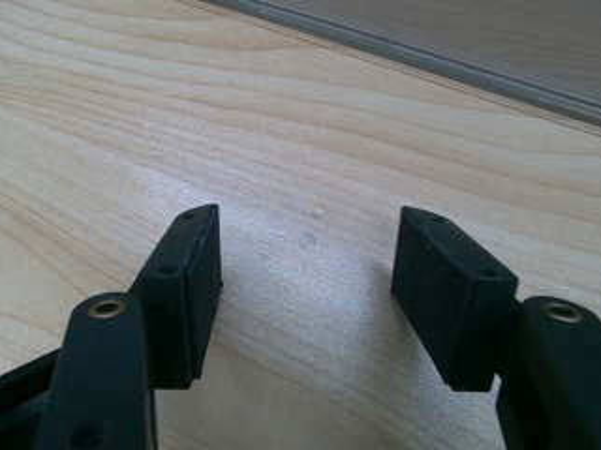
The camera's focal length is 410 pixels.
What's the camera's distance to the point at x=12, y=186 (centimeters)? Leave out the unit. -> 12.1
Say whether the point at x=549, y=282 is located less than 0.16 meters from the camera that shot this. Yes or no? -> yes
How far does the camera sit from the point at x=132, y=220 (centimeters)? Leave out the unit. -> 11.8
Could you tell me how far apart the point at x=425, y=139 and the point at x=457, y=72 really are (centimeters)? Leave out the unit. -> 3.7
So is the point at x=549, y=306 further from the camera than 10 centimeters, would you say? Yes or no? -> no
